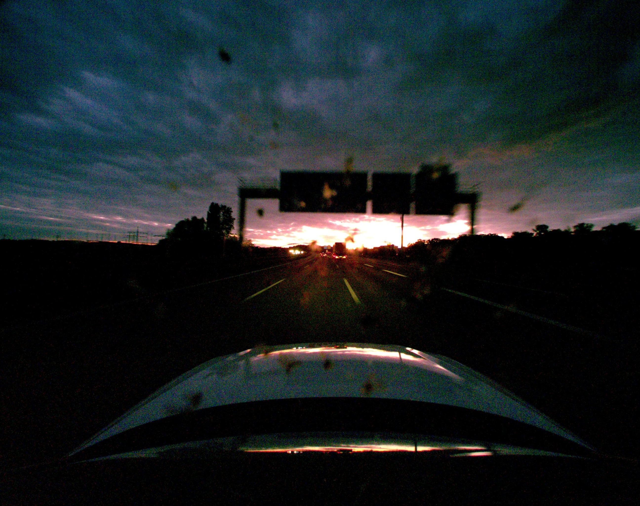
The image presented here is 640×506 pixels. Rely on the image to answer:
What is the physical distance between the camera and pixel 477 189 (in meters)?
24.0

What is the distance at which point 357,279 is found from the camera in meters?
13.8

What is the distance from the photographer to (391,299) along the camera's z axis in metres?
7.69

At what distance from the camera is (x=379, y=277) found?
14.8 metres

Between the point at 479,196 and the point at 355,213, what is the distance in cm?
1258

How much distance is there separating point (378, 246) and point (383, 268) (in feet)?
184

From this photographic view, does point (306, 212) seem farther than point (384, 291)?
Yes

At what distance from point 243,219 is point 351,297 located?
20573 mm

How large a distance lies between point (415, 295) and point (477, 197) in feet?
68.4

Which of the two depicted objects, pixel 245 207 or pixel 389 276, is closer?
pixel 389 276

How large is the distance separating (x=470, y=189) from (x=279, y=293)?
23.5 meters

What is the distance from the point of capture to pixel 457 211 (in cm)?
2339

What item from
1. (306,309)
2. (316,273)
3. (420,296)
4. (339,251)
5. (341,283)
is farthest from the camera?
(339,251)

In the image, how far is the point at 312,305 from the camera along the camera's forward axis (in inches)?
278

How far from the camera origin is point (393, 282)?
12.4 meters

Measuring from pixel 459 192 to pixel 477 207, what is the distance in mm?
2504

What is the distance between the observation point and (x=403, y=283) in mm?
11935

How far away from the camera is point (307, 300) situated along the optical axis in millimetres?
7746

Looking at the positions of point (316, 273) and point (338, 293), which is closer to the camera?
point (338, 293)

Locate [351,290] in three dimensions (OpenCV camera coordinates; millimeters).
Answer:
(1132, 1563, 9827)

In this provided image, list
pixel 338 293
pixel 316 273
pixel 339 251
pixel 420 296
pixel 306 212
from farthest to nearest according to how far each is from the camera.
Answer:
pixel 339 251 → pixel 306 212 → pixel 316 273 → pixel 338 293 → pixel 420 296

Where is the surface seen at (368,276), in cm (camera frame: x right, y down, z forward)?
(283, 159, 1547)

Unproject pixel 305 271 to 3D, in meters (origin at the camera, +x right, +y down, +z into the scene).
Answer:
(-1.65, 1.71, 21.23)
